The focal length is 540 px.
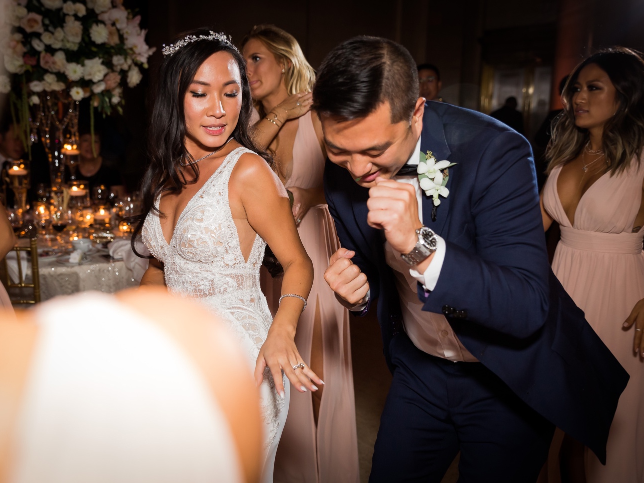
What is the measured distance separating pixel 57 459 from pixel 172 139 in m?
1.41

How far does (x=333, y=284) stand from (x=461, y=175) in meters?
0.47

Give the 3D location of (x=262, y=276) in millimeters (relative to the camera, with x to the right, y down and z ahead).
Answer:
(-337, 195, 3048)

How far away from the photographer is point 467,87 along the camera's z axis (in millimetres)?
10997

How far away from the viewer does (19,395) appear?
0.71 metres

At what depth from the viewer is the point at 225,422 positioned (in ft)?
4.47

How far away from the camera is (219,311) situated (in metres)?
1.83

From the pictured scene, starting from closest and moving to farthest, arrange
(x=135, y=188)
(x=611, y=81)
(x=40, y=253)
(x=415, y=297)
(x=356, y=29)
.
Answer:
(x=415, y=297)
(x=611, y=81)
(x=40, y=253)
(x=135, y=188)
(x=356, y=29)

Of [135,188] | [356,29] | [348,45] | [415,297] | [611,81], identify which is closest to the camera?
[348,45]

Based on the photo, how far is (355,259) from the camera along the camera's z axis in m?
1.98

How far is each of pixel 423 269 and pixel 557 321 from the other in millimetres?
589

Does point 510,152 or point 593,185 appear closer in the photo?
point 510,152

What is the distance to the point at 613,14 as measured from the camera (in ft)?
21.4

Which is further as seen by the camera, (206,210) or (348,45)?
(206,210)

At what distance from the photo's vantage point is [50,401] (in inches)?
28.5

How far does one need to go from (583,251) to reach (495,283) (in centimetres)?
176

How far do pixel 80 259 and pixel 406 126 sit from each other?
97.0 inches

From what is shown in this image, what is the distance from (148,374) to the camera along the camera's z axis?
899mm

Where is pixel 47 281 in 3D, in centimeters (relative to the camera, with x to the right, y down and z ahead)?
(-163, 24, 317)

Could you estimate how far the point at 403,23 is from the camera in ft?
31.7

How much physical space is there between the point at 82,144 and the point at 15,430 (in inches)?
190

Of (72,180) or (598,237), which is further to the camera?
(72,180)

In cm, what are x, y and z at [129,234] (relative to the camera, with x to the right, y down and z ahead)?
(-134, -5, 371)
